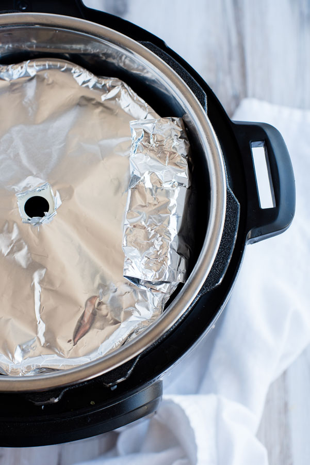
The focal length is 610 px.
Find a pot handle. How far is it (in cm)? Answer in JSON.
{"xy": [276, 178], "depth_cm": 40.5}
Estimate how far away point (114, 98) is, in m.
0.41
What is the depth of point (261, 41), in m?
0.59
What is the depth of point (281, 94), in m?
0.59
